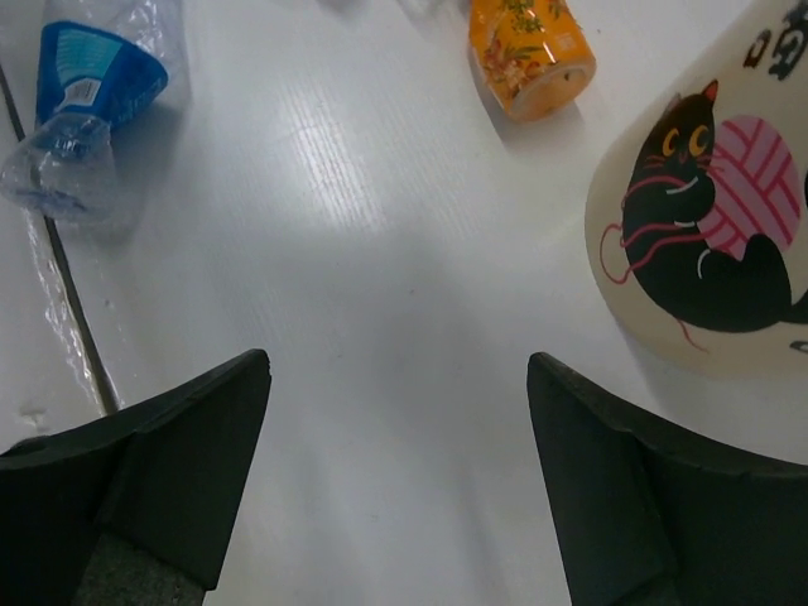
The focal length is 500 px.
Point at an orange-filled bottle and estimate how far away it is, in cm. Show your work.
Position in the image: (534, 56)
Opposite edges: (481, 71), (577, 26)
Span in the image = √((577 - 481)² + (71 - 26)²) = 106 px
Real span ≈ 6.4 cm
Depth = focal length × real span / span in the image = 500 × 6.4 / 106 = 30.2 cm
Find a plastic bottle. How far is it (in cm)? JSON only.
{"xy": [110, 53], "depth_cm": 28.0}
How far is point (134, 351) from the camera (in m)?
0.305
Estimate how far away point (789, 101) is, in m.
0.178
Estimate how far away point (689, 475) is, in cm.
6.1
